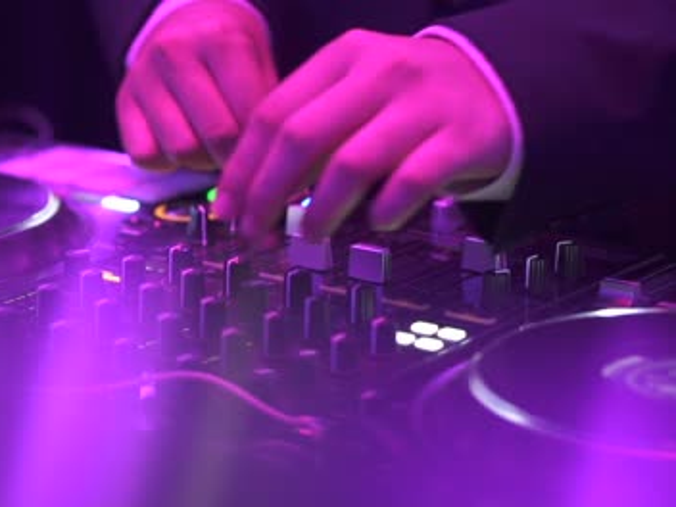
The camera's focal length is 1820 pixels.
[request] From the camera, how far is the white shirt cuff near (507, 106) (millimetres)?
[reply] Looks like 849 mm.
